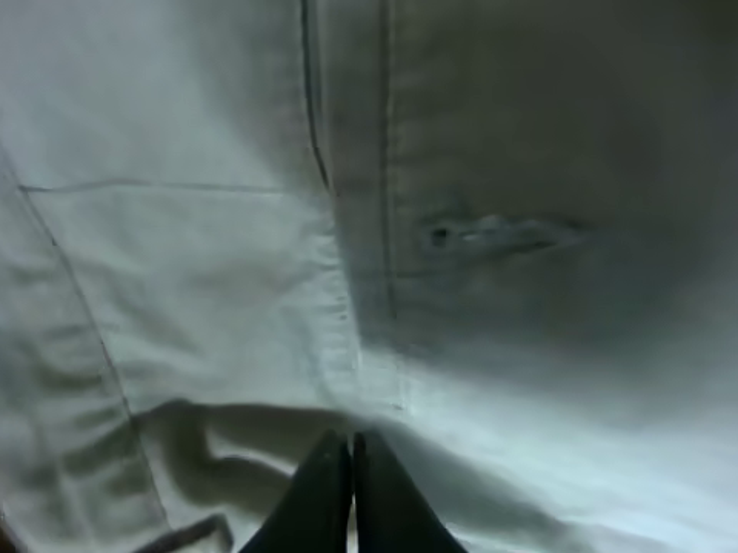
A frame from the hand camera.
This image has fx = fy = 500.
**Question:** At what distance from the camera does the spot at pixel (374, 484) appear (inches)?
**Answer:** around 2.8 inches

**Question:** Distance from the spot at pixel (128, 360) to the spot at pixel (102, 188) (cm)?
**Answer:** around 5.9 centimeters

